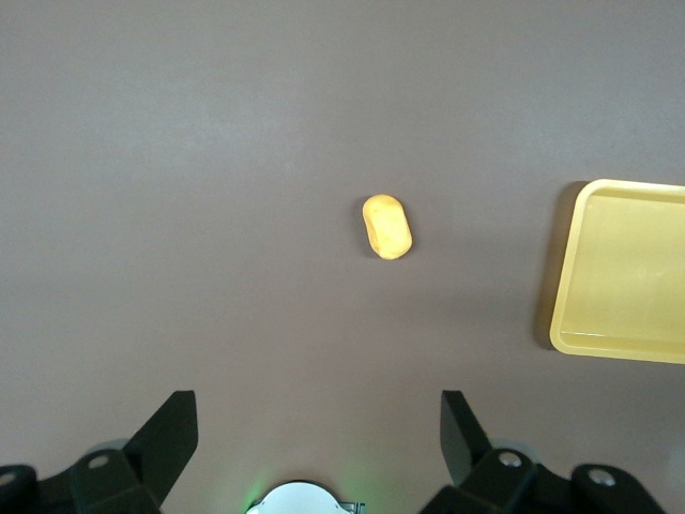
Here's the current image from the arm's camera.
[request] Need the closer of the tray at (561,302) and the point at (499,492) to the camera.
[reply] The point at (499,492) sits closer.
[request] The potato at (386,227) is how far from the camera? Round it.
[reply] Maybe 55 cm.
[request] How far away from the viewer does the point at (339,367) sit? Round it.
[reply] It's roughly 65 cm from the lens.
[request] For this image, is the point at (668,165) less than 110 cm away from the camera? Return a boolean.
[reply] True
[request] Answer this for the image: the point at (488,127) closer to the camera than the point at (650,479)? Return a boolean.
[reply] True
